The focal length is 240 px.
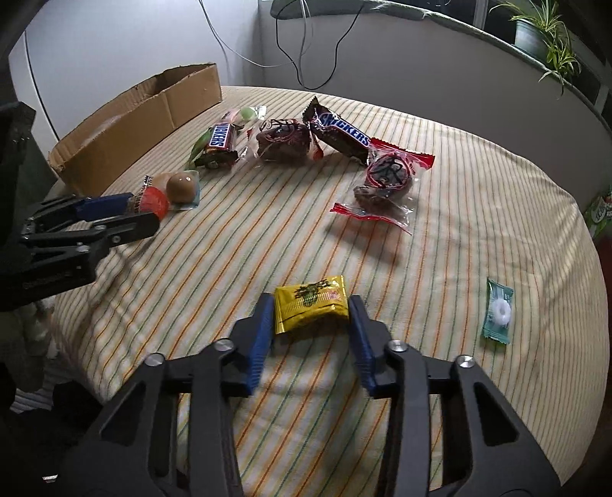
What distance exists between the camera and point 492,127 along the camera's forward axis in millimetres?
419

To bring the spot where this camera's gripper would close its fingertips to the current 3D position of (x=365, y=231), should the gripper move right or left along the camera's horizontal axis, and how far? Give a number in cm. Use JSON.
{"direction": "right", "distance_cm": 3.8}

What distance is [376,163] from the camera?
6.18 inches

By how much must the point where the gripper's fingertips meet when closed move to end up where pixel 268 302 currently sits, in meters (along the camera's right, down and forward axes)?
(-0.020, -0.007, -0.020)

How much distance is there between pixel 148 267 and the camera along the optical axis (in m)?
0.14

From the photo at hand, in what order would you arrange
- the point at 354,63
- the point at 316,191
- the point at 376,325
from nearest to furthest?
the point at 376,325 < the point at 316,191 < the point at 354,63

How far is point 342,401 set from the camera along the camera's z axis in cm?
9.5

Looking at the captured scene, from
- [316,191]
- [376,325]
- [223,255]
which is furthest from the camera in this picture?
[316,191]

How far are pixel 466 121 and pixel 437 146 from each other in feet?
1.36

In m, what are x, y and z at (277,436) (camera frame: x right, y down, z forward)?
(-0.014, 0.094, 0.084)

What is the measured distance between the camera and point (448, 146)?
0.22 metres

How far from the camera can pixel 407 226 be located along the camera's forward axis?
156 mm

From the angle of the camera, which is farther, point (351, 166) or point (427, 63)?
point (427, 63)

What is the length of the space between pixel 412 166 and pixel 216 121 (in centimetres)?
23.6

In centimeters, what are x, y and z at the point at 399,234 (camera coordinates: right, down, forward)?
(6.3, -0.5, 15.4)

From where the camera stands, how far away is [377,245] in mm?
149

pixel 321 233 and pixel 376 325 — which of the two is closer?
pixel 376 325

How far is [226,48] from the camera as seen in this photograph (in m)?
0.44

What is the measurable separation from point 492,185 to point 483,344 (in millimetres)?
172

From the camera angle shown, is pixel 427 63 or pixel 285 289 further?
pixel 427 63

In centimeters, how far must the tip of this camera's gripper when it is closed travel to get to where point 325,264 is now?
2.8

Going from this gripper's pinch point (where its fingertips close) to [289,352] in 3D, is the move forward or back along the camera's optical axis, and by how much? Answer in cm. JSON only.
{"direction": "back", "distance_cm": 1.9}

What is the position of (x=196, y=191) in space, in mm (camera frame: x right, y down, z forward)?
(-87, -39, 168)

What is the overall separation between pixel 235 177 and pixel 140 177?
11.2cm

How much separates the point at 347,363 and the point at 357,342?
2.7cm

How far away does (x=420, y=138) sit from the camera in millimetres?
228

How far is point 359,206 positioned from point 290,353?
0.357 ft
